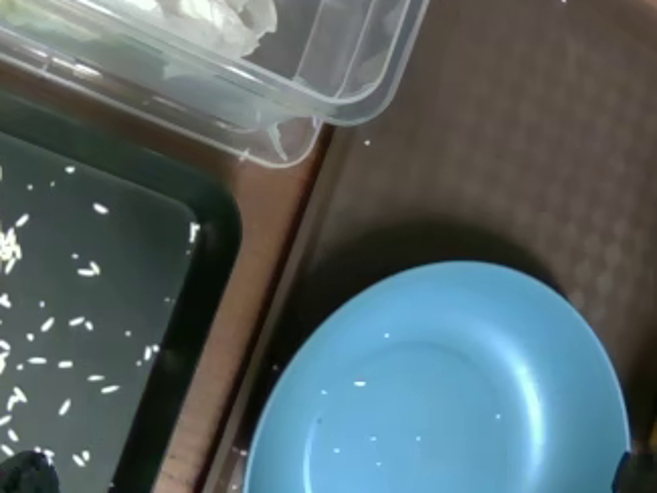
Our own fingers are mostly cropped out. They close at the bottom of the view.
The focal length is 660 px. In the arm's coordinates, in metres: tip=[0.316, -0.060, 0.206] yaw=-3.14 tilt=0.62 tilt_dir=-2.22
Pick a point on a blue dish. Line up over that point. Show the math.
Blue dish: pixel (439, 447)
Going straight down, the gripper lands at: (144, 338)
Offset right in the picture ~ 0.148 m
Offset up in the picture ~ -0.060 m
Picture right, in the arm's axes = (cos(yaw), sin(yaw)) = (cos(-3.14), sin(-3.14)) = (-1.000, -0.002)
Picture up, in the arm's axes = (-sin(yaw), cos(yaw)) = (0.002, -1.000)
Move = offset right * picture right + offset up * picture up = 0.148 * (-1.000, -0.002) + (-0.060) * (0.002, -1.000) = (-0.148, 0.060) m
Target = tip + move = (0.316, -0.060) + (-0.148, 0.060) = (0.168, 0.000) m
Distance to move = sqrt((-0.148)**2 + 0.060**2) = 0.160 m
Lined up before moving (within 0.02 m)? 0.160 >= 0.02, so no
